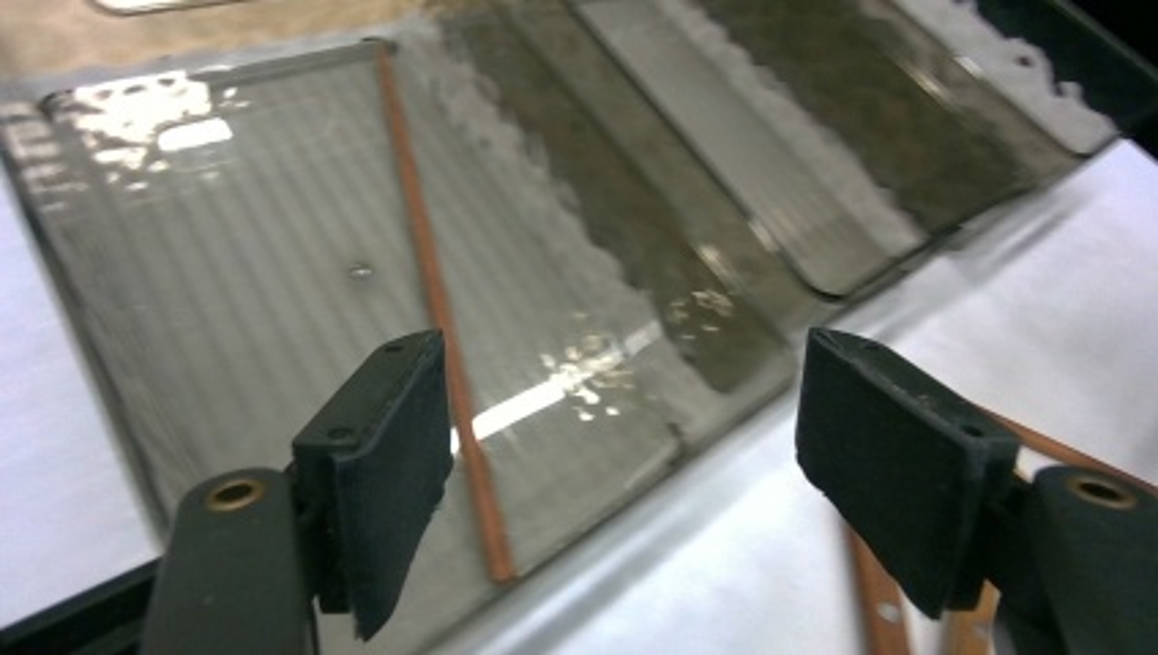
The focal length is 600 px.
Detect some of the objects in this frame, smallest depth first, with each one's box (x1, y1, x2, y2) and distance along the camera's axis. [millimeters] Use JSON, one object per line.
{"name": "brown wooden stick", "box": [377, 44, 516, 581], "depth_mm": 201}
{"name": "brown wooden stick", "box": [847, 527, 909, 655], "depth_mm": 211}
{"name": "clear plastic tray", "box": [5, 25, 795, 652], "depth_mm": 223}
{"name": "brown wooden stick", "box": [980, 407, 1158, 494], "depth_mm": 280}

